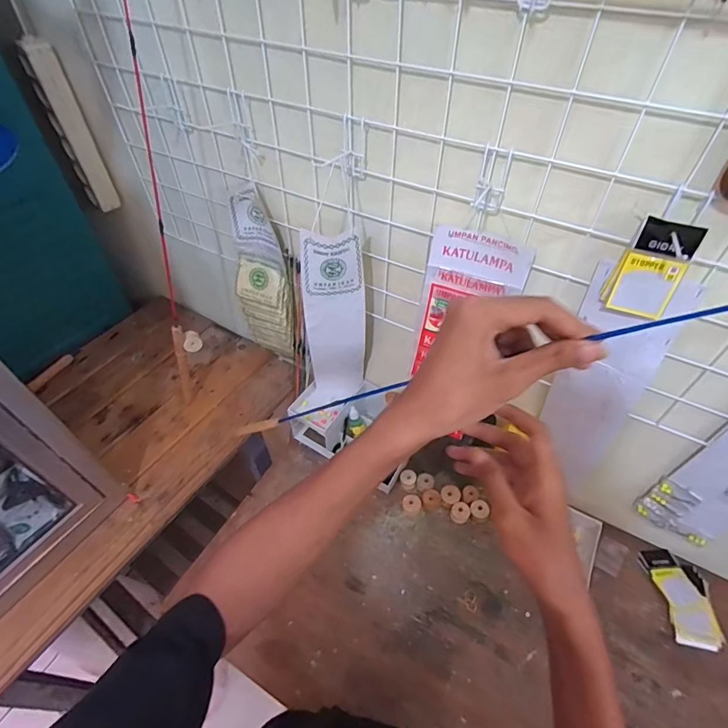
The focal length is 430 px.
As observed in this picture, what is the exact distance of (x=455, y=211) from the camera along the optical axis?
53.8cm

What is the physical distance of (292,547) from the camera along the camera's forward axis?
0.31 meters

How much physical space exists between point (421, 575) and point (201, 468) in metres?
0.41

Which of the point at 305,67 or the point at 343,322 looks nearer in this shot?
the point at 305,67

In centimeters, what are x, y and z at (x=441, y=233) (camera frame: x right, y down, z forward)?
(9.3, -15.5, 50.8)

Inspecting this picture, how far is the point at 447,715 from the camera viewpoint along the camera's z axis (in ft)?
1.95

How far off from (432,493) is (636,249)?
524 mm

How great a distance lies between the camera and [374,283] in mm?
663

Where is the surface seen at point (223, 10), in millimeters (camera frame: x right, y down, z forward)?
(-166, -417, 503)

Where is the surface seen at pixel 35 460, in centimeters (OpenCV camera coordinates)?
(-43.0, 12.6, 55.8)

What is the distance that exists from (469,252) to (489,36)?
0.21m

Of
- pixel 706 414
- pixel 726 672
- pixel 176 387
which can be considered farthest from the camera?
pixel 176 387

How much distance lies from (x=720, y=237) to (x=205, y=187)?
2.288ft

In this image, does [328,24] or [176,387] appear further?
[176,387]

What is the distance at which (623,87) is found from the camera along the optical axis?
365 mm

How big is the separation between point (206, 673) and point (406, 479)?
0.54 m

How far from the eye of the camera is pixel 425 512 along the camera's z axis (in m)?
0.77

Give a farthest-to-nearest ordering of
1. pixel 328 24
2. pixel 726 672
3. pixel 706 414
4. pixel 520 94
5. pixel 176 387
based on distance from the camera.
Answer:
pixel 176 387
pixel 726 672
pixel 706 414
pixel 328 24
pixel 520 94

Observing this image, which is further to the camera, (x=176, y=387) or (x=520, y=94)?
(x=176, y=387)

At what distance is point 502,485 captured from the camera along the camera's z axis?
33.7 cm

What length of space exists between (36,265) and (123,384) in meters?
0.28

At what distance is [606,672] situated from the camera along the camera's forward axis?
0.940 ft

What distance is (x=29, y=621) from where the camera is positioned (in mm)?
581
